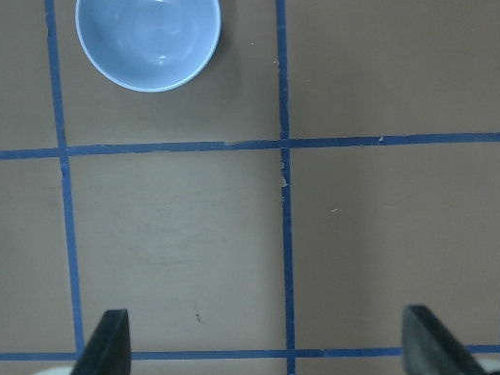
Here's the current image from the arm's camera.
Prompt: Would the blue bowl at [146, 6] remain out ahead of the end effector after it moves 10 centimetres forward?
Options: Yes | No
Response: Yes

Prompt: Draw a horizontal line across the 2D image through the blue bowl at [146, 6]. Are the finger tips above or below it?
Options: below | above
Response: below

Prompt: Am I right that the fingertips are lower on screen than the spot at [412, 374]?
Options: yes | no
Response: no

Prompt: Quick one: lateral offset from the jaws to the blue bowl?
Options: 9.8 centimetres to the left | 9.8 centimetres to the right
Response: 9.8 centimetres to the left

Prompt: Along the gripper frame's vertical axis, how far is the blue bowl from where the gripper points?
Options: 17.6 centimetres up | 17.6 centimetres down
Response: 17.6 centimetres up

